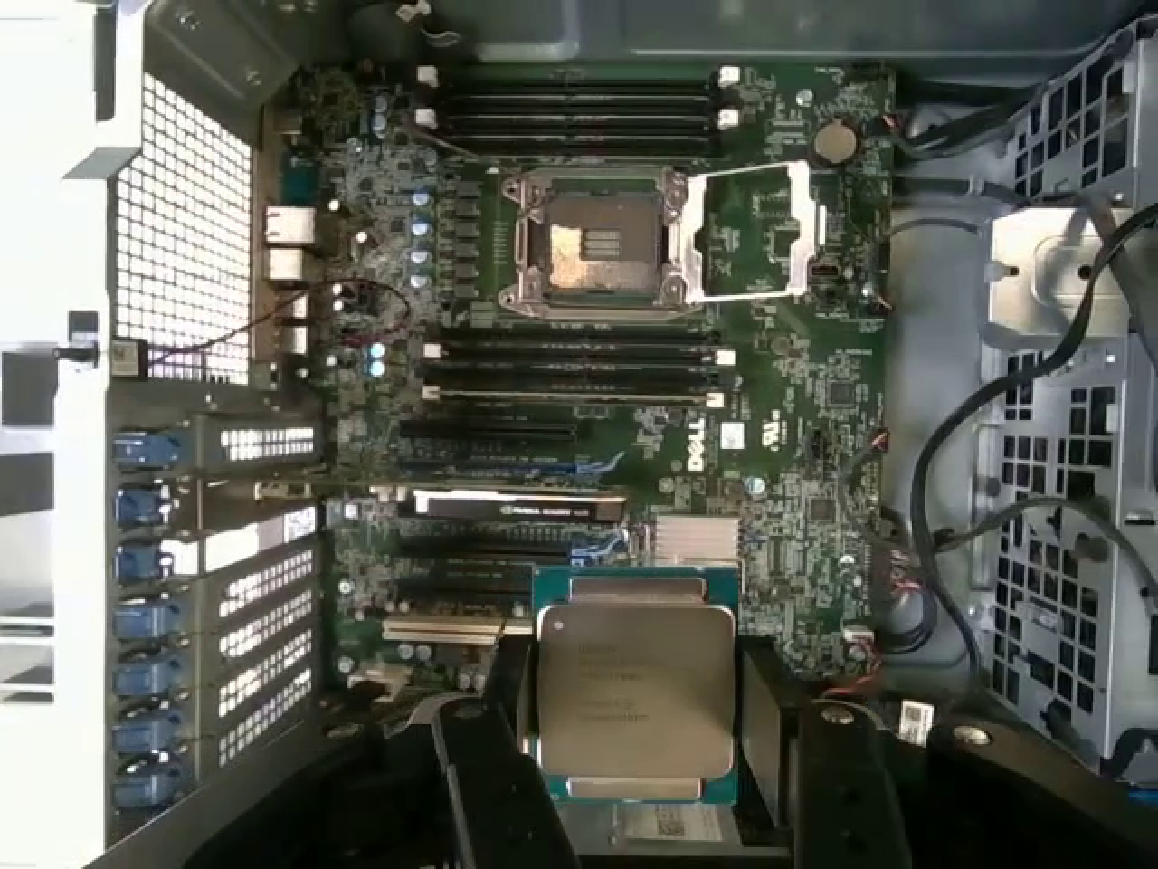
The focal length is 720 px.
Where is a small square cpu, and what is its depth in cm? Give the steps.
Position in the image: (634, 723)
Endpoints: (632, 800), (635, 568)
Size in pixels = sqrt((635 - 632)**2 + (800 - 568)**2) = 232 px
Actual size ~ 5.1 cm
Depth = focal length * actual size / size in pixels = 720 * 5.1 / 232 = 15.8 cm
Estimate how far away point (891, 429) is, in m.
0.37
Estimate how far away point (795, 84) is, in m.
0.36
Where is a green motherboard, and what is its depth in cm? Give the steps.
Position in the image: (608, 353)
Endpoints: (316, 378), (882, 371)
Size in pixels = sqrt((882 - 316)**2 + (378 - 371)**2) = 566 px
Actual size ~ 29.0 cm
Depth = focal length * actual size / size in pixels = 720 * 29.0 / 566 = 36.9 cm
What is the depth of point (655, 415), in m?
0.36
